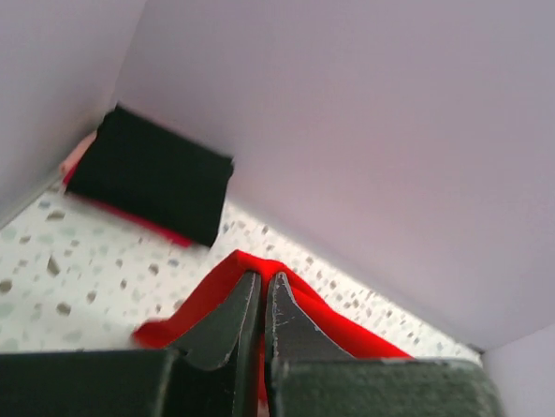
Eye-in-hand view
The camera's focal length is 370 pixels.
Operator: Tell me how far into the scene the surface at (489, 410) sits, measured from the camera. Report lengths in cm. No need to be exact. Digits only.
Robot: 3
Operator: which one closer to camera, the surface at (479, 353) or the surface at (136, 306)?
Robot: surface at (136, 306)
Operator: Need to know the nearer one: the surface at (274, 171) or the surface at (396, 25).
Robot: surface at (396, 25)
Operator: Could you estimate how far the surface at (326, 117) is from the camera (cm)? No need to be exact. Digits only.
Robot: 70
Operator: the camera and the surface at (369, 153) more than 30 centimeters apart?
Robot: Yes.
Operator: Could you work out the distance between the surface at (136, 306) and the surface at (274, 171) (cm)? No need to be exact. Digits only.
Robot: 39
